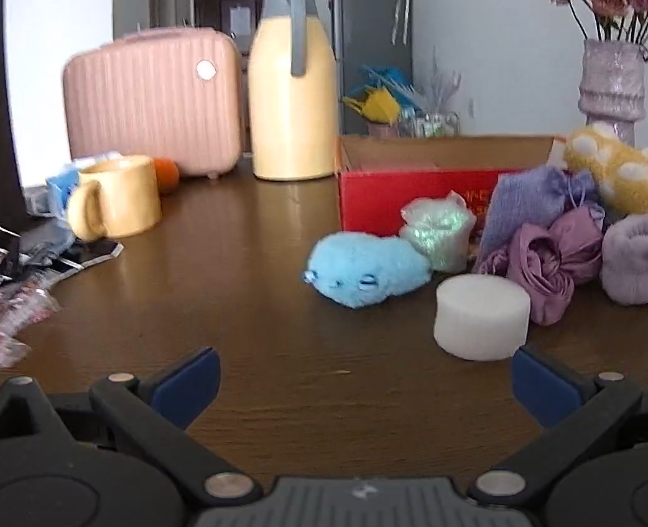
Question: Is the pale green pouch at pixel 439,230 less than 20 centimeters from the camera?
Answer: Nope

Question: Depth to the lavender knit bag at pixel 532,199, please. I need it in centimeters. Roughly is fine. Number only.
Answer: 32

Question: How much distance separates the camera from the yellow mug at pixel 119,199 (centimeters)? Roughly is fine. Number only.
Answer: 49

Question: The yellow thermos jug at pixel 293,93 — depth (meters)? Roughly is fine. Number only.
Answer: 0.64

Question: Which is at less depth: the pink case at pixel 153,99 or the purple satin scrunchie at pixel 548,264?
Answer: purple satin scrunchie

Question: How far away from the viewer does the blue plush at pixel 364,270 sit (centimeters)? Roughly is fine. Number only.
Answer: 32

